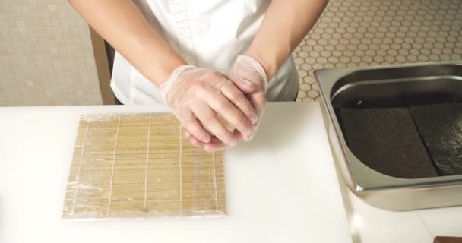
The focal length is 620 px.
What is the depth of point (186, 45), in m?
1.170
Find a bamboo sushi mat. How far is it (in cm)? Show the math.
Position in the image: (141, 171)
Edges: (71, 163), (223, 180)
Size in pixels = √((223 - 71)² + (180 - 163)²) = 153 px
Physical size ≈ 25.4 cm
Distance = focal length × physical size / size in pixels = 620 × 25.4 / 153 = 102.9 cm
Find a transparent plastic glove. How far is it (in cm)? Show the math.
Position in the image: (208, 105)
Edges: (168, 78), (251, 132)
Size in pixels = √((251 - 168)² + (132 - 78)²) = 99 px
Physical size ≈ 16.1 cm
Distance = focal length × physical size / size in pixels = 620 × 16.1 / 99 = 100.8 cm
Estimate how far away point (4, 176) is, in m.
1.031
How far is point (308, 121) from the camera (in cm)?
114.5
